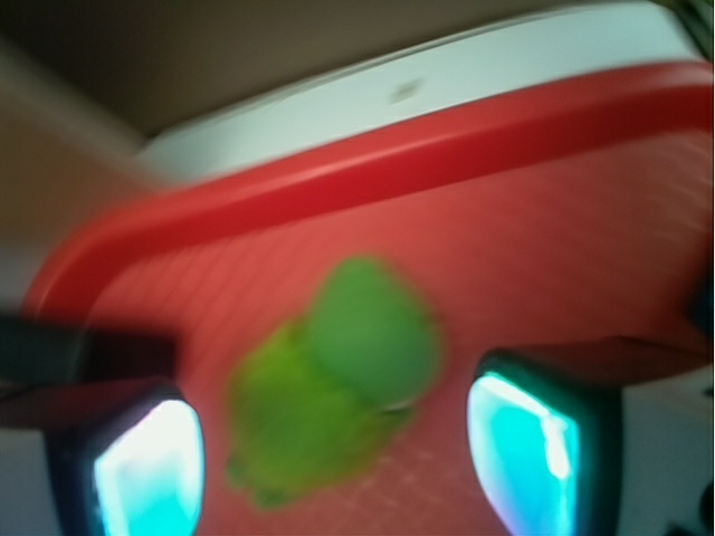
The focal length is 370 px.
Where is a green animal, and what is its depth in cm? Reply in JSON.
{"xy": [336, 374], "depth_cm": 11.3}
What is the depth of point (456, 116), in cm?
10.1
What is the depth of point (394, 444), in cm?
10.6
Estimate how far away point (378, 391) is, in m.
0.109
